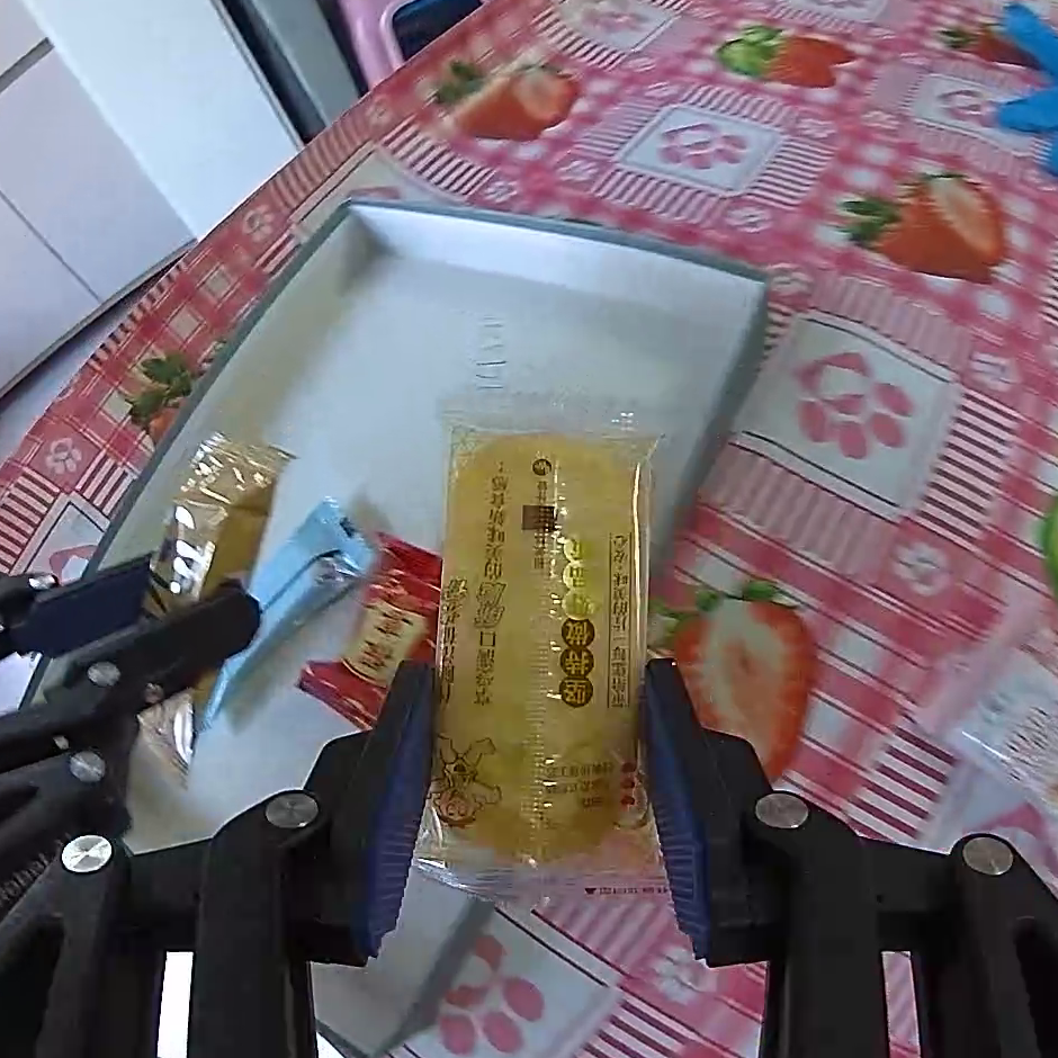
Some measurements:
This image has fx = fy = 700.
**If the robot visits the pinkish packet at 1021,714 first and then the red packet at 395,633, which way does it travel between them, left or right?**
left

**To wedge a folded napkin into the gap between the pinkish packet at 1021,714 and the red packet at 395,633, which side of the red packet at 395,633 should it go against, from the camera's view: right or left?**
right

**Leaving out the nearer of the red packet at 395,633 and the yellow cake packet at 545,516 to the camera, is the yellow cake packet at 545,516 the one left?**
no

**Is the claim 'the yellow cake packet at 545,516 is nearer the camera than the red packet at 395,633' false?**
no

